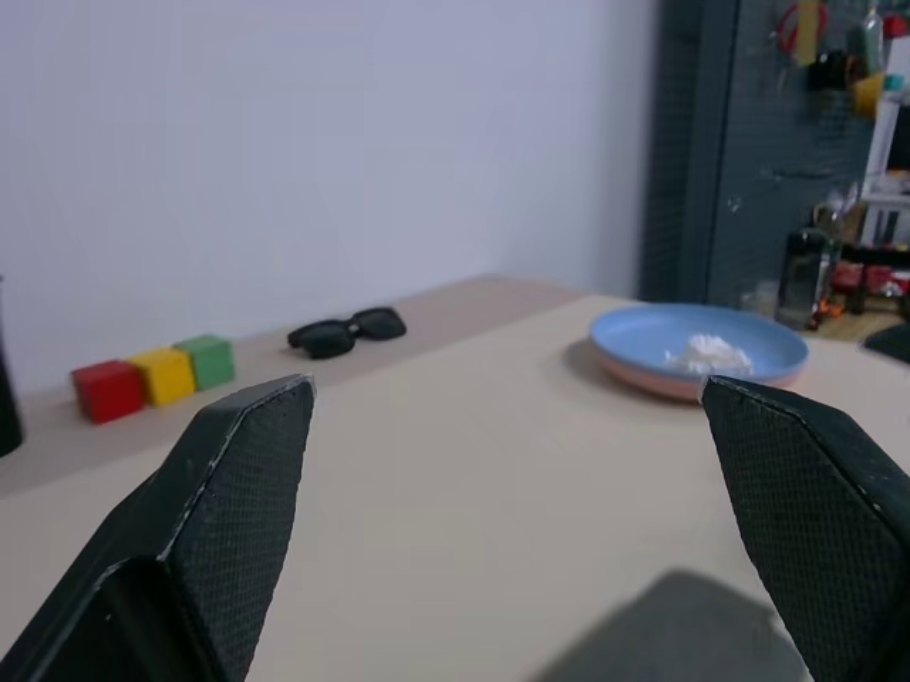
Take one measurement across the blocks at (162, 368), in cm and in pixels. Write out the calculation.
True size ≈ 5.0 cm
Endpoints: (155, 350), (175, 400)
Size in pixels = √((175 - 155)² + (400 - 350)²) = 54 px
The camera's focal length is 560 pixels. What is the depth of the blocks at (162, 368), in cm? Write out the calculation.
Distance from the camera = focal length × true size / size in pixels = 560 × 5.0 / 54 = 51.9 cm
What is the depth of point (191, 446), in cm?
7.0
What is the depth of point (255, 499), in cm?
7.5
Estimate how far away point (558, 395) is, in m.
0.48
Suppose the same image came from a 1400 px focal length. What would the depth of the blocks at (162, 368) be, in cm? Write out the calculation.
Distance from the camera = focal length × true size / size in pixels = 1400 × 5.0 / 54 = 129.6 cm
